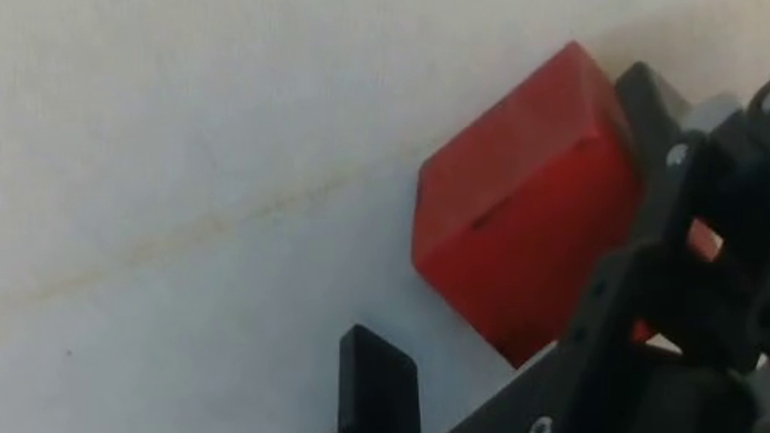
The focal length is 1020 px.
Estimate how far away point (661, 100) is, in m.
0.21
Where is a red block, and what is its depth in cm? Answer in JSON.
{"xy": [527, 195], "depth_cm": 20.8}
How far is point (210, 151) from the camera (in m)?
0.26
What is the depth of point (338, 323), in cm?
29.0
